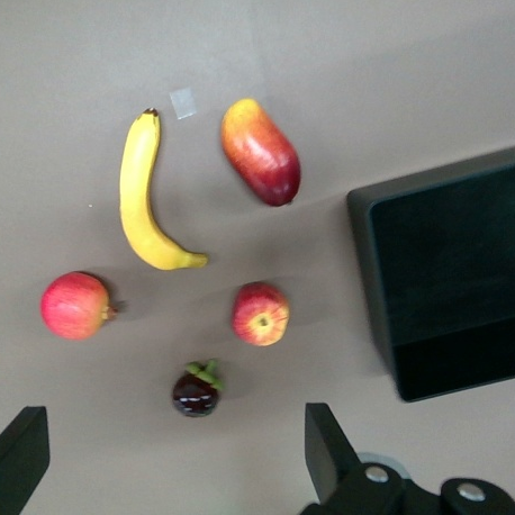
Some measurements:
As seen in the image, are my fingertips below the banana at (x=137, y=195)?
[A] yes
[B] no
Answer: A
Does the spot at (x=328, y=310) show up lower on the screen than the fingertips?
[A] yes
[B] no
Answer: B
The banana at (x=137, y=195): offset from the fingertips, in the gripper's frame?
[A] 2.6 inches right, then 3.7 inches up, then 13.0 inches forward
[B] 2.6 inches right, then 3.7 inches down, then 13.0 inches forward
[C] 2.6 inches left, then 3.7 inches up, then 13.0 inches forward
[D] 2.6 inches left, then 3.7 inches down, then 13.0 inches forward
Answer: C
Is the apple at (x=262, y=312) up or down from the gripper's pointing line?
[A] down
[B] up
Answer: A
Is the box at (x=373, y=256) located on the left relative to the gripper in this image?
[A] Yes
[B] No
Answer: B
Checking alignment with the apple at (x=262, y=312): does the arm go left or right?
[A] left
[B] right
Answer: B
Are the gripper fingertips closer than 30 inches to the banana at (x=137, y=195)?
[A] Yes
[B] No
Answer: A
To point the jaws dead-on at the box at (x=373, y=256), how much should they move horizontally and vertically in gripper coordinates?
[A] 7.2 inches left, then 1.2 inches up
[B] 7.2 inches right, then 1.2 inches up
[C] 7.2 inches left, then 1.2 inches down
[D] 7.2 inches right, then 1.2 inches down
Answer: B
